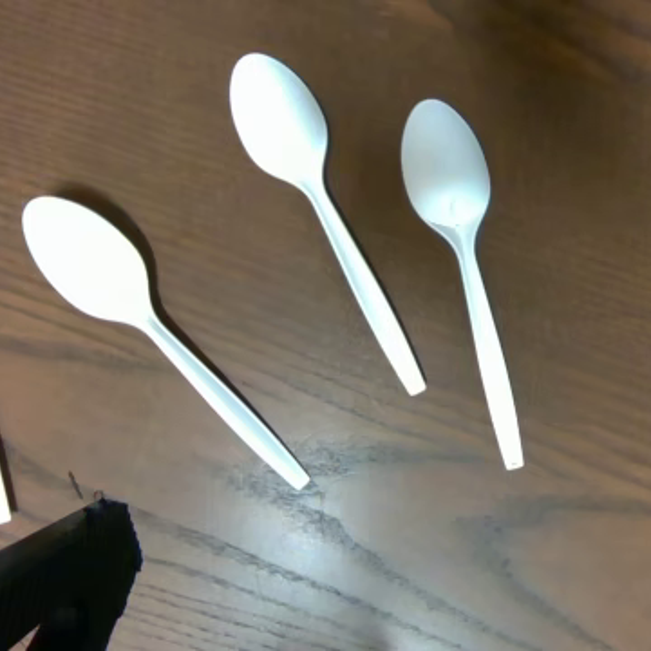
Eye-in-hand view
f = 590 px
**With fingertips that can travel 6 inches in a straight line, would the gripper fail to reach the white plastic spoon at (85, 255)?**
yes

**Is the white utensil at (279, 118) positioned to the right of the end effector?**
no

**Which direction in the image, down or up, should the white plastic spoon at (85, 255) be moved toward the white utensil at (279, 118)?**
up

